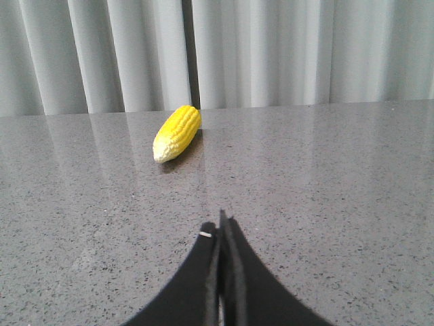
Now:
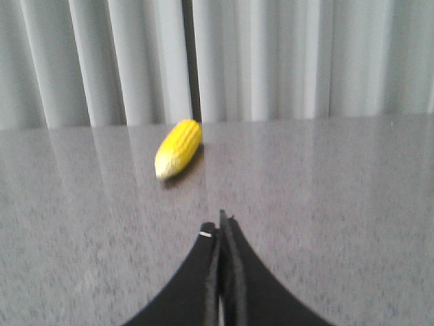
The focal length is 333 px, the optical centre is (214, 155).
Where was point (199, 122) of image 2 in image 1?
[198, 109]
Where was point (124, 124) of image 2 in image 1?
[122, 112]
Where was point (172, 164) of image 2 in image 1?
[170, 149]
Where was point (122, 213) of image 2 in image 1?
[120, 195]
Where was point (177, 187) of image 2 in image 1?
[175, 170]
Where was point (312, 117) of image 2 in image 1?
[312, 103]
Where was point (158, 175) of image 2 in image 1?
[156, 159]
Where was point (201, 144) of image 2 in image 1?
[199, 129]
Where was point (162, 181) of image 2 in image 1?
[160, 165]
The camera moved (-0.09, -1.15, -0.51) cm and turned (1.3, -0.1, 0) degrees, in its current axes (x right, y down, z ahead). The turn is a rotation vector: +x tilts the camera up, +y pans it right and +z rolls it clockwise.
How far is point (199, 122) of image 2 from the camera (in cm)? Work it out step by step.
In image 1: (198, 109)
Lens distortion: small
Without the rotation = (198, 109) rotated by (-1.3, 0.1, 0) degrees = (199, 117)
Disparity in y = 117 − 122 = -5 px, too small to triangulate
Depth by eye ≈ 76.5 cm
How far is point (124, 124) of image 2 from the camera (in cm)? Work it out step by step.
In image 1: (122, 112)
Lens distortion: small
Without the rotation = (122, 112) rotated by (-1.3, 0.1, 0) degrees = (123, 120)
Disparity in y = 120 − 124 = -4 px, too small to triangulate
Depth by eye ≈ 79.9 cm
